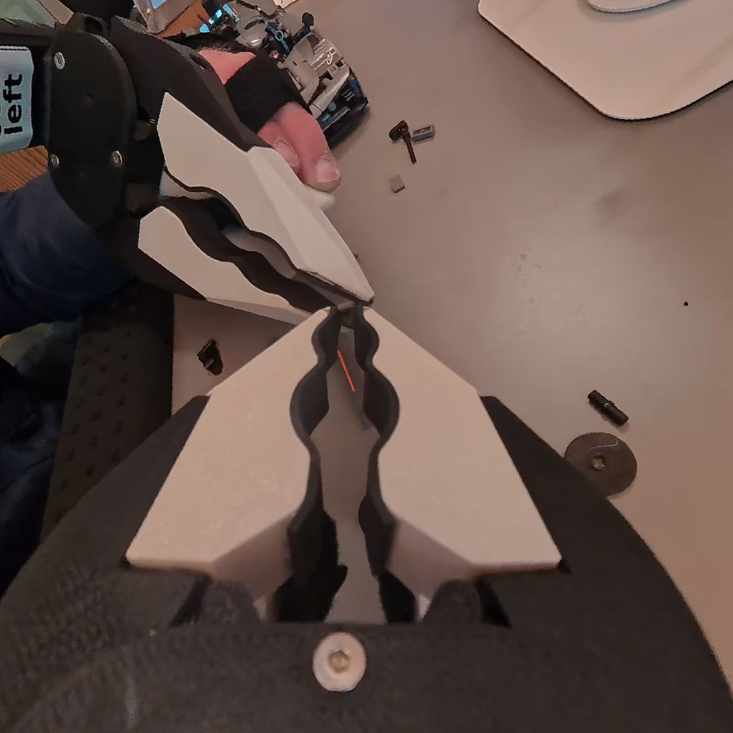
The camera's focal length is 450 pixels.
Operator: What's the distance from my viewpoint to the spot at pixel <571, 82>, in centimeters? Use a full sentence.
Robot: The range from the camera to the spot at pixel <571, 82> is 26.9 cm.
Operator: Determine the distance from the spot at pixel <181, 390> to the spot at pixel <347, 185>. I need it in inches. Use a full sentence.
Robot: Measured point to point, the spot at pixel <181, 390> and the spot at pixel <347, 185> are 7.7 in apart.
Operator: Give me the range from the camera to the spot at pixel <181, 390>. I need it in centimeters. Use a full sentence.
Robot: Along the camera's viewing axis, the spot at pixel <181, 390> is 31.5 cm out.
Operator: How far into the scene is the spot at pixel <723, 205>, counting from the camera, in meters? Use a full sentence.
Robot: The spot at pixel <723, 205> lies at roughly 0.201 m from the camera.
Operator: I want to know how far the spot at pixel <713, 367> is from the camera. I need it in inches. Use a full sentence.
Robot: Measured from the camera, the spot at pixel <713, 367> is 6.9 in away.
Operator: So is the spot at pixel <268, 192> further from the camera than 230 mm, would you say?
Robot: Nope.
